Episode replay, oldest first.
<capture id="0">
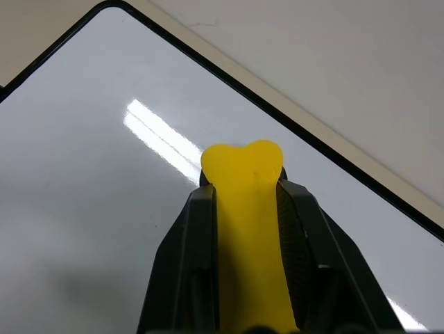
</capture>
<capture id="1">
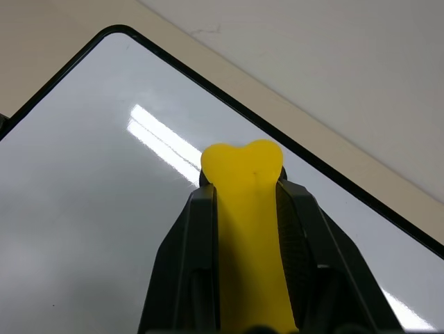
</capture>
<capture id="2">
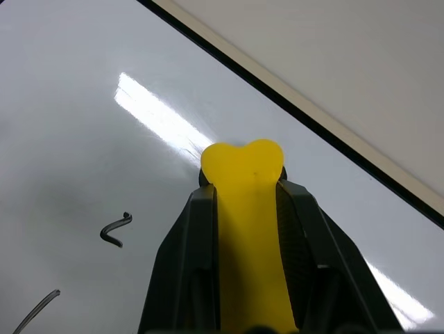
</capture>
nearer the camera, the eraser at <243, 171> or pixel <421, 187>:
eraser at <243, 171>
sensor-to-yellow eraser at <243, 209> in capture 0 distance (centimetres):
9.6
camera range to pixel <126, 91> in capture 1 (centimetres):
12.7
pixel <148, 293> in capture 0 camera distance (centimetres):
6.0
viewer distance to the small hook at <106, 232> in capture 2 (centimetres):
11.9
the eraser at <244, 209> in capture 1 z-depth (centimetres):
9.8
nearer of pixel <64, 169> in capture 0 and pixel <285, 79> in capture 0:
pixel <64, 169> in capture 0
